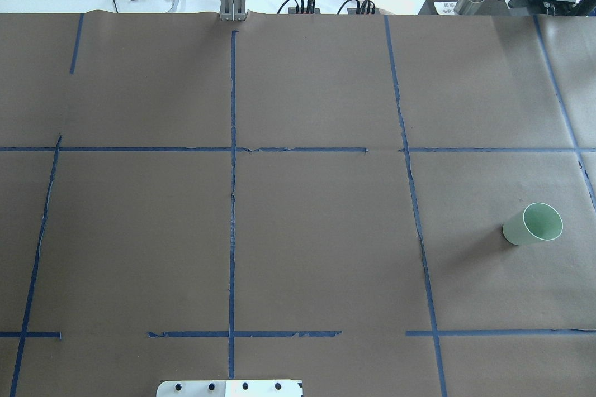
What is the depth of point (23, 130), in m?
0.906
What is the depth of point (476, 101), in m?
0.943
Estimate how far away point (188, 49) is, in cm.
99.1
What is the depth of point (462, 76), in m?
0.976
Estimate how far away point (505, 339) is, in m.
0.757
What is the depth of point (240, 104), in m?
0.939
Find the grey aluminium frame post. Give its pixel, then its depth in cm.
(232, 8), 99.4 cm
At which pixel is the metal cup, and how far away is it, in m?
(467, 5), 1.074 m
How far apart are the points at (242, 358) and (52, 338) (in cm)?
36.6
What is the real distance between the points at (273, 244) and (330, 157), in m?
0.243
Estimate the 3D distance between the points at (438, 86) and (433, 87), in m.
0.015
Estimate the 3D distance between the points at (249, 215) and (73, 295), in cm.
39.0
